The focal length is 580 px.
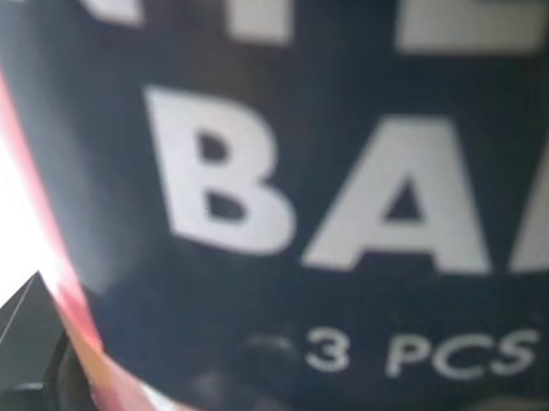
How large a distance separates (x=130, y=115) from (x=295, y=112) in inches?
0.47

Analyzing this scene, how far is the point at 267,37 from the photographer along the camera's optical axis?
0.035 m

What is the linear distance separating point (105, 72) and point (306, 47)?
0.014 metres

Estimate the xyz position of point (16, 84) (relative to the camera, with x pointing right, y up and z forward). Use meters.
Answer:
(-0.020, 0.009, 0.044)

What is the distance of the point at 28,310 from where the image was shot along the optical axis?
0.062m

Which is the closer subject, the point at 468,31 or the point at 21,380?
the point at 468,31

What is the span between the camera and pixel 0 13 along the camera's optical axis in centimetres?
4.1

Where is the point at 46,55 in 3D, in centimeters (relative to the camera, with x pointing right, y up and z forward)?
(-1.6, 1.1, 4.1)

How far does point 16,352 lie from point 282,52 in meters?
0.043

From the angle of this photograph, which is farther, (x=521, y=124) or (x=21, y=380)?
(x=21, y=380)

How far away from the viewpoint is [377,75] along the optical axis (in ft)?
0.115

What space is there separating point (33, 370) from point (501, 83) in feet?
0.165

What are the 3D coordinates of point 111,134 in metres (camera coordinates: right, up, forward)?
(-0.012, 0.005, 0.042)

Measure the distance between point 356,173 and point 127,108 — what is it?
0.016 metres

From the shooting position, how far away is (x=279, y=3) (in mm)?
33

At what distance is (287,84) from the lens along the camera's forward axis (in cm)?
3.6

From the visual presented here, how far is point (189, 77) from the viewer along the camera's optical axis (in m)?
0.037

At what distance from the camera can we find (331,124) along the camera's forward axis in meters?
0.037

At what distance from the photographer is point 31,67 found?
4.2 cm

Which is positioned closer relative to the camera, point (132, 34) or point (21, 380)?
point (132, 34)
